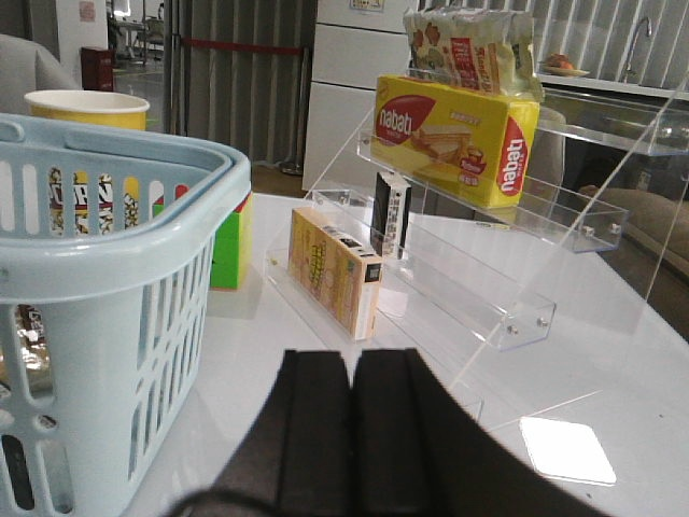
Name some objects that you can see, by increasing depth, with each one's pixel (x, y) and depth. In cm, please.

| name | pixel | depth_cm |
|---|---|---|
| light blue plastic basket | [167, 372] | 32.4 |
| white square sticker | [563, 450] | 40.5 |
| orange and white box | [475, 148] | 46.1 |
| beige snack pouch | [486, 51] | 48.0 |
| orange and white box | [342, 273] | 50.6 |
| green box | [233, 246] | 56.0 |
| yellow cup | [88, 107] | 59.3 |

